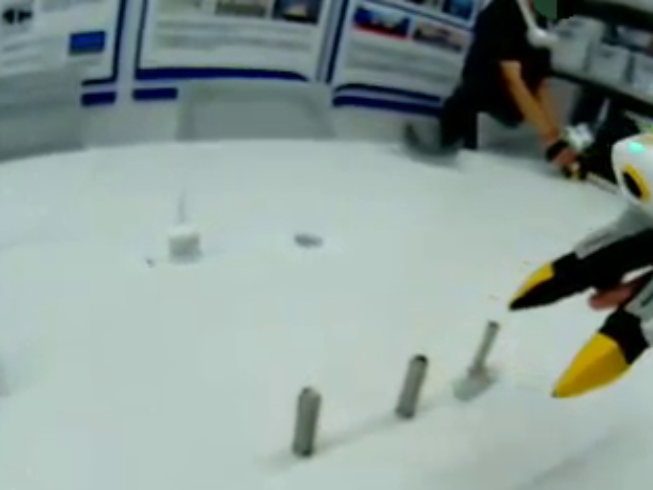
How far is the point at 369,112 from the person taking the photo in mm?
2522

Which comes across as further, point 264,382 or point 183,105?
point 183,105

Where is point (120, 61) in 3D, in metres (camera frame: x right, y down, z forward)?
(-0.966, -0.857, 1.773)

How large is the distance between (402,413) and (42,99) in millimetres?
1858

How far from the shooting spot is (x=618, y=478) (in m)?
0.269

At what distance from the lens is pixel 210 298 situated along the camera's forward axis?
17.51 inches

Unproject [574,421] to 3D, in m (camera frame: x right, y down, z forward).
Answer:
(0.221, 0.156, 0.331)

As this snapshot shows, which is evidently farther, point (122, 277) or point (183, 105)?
point (183, 105)

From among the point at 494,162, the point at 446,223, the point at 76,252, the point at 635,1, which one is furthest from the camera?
the point at 635,1

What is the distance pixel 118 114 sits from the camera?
188.4 cm

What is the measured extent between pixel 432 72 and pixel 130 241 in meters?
2.462

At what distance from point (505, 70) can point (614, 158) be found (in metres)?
1.330

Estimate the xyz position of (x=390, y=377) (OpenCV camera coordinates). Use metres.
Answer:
(0.054, 0.114, 0.367)

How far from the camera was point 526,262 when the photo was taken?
64.2 cm

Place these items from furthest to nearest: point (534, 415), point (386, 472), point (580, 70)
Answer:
point (580, 70) > point (534, 415) > point (386, 472)

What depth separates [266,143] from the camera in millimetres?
1090

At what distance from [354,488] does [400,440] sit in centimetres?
5.9

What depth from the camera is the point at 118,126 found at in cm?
191.5

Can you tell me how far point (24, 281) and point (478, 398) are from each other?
0.496 meters

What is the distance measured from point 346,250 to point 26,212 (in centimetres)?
50.5

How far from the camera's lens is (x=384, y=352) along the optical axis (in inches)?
15.74

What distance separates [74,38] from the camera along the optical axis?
63.30 inches

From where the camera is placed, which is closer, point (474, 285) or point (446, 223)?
point (474, 285)
